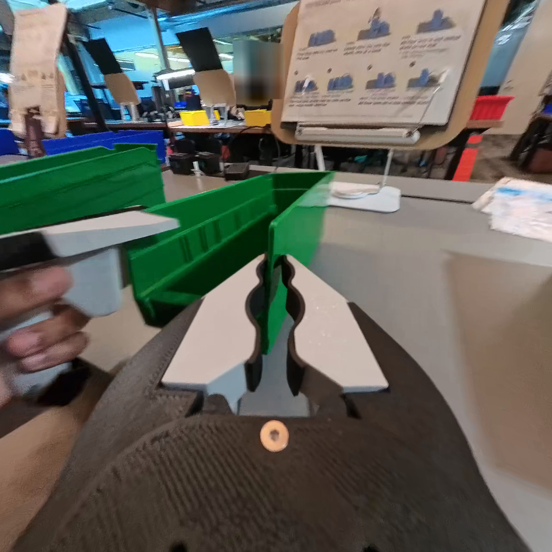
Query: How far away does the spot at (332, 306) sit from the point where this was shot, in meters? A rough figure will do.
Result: Around 0.09 meters.
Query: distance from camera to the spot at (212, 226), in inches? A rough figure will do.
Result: The spot at (212, 226) sits about 9 inches away.
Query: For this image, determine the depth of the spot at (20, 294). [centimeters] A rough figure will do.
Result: I'd say 13 centimeters.
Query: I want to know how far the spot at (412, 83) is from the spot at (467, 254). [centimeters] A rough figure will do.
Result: Approximately 29 centimeters.
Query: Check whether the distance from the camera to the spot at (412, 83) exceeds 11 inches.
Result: yes
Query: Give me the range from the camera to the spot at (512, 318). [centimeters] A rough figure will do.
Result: 25 centimeters, roughly.
